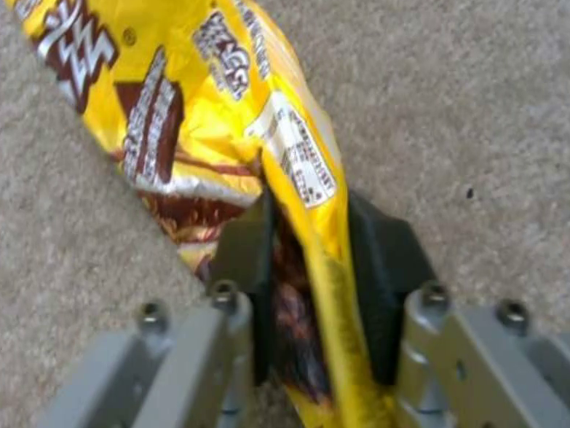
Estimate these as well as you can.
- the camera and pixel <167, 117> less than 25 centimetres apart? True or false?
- True
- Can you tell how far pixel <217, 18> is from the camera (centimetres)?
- The depth is 13.2 centimetres.
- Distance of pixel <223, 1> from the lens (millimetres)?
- About 133 millimetres.
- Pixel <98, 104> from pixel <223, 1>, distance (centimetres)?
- Roughly 5.4 centimetres.
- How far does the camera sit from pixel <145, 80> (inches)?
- It's roughly 5.2 inches from the lens.
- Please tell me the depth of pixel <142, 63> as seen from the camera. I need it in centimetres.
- Around 13.3 centimetres.
